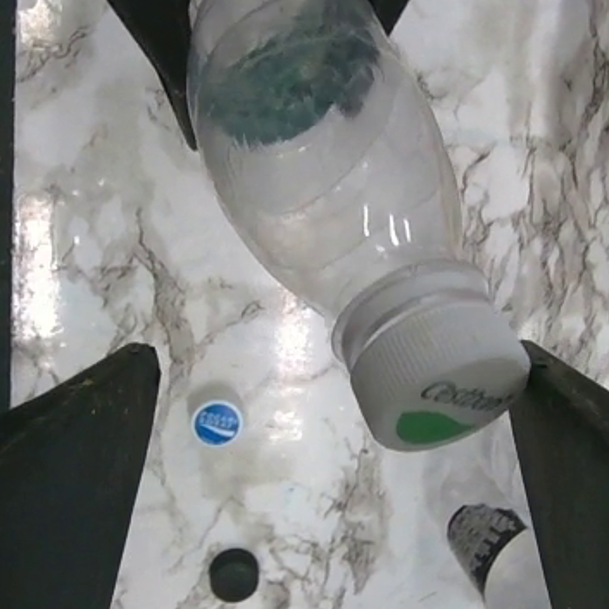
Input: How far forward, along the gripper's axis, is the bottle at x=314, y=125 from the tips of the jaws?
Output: 0.03 m
